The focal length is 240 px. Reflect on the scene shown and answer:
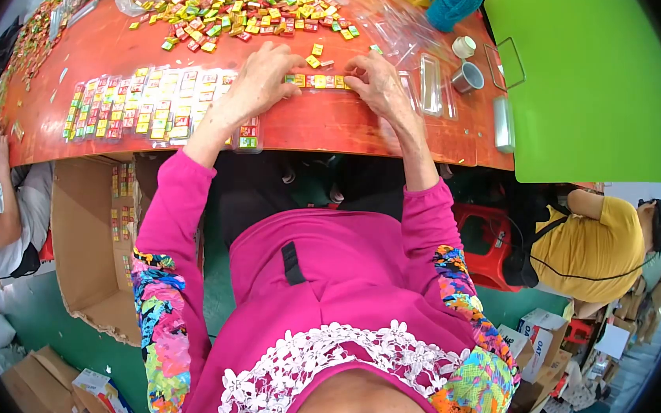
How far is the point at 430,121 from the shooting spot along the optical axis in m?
0.42

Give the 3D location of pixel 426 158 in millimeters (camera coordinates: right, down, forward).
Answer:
(141, -70, 331)

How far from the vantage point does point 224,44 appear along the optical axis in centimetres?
33.7

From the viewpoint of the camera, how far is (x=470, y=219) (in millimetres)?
1119

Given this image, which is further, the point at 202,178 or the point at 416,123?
the point at 416,123

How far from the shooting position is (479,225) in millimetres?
1094

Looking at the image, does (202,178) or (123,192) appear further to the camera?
(123,192)

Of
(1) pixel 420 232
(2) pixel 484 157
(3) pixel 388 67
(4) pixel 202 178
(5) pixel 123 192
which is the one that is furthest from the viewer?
(5) pixel 123 192

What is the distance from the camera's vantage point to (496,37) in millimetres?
436

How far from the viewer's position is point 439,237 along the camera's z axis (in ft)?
1.16

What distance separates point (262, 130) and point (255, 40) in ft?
0.63

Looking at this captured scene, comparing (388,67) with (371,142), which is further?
(371,142)

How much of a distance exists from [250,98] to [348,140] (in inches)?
7.07

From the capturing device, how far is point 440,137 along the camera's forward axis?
42.0 centimetres

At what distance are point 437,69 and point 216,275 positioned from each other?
1.06m

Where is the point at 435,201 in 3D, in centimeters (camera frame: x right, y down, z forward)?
(15.7, -0.7, 33.8)

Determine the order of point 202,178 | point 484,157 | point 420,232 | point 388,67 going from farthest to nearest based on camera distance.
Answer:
1. point 484,157
2. point 420,232
3. point 388,67
4. point 202,178

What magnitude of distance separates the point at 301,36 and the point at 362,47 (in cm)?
12.1

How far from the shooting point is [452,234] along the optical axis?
355 mm

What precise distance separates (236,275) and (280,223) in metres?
0.15

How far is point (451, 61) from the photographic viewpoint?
41.9 cm

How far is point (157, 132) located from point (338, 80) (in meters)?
0.32

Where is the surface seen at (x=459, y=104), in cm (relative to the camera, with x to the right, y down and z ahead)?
(27.5, -21.3, 42.6)
